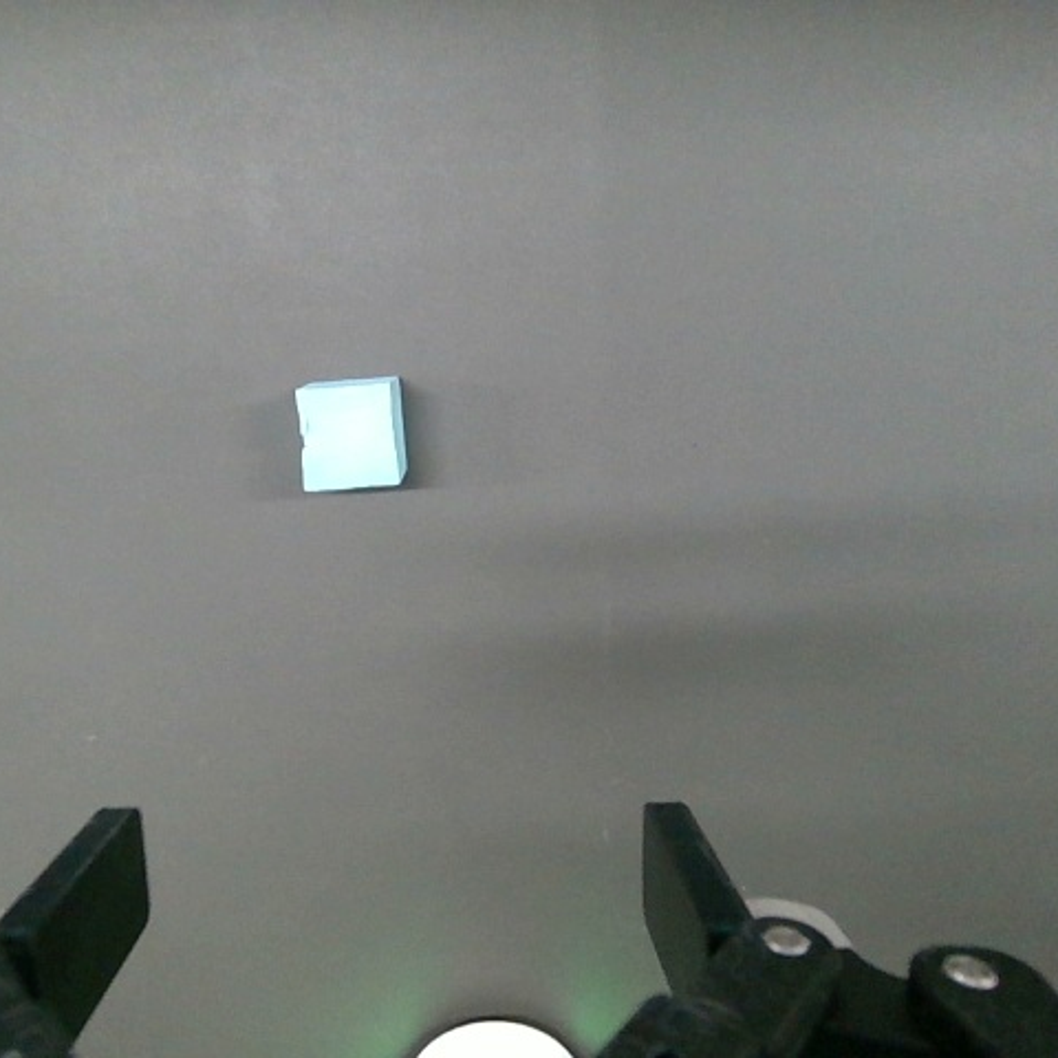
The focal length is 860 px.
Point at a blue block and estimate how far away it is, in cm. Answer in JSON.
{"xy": [349, 417], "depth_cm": 52.6}
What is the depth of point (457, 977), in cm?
68.1
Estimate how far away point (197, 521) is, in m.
0.59
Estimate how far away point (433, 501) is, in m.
0.58
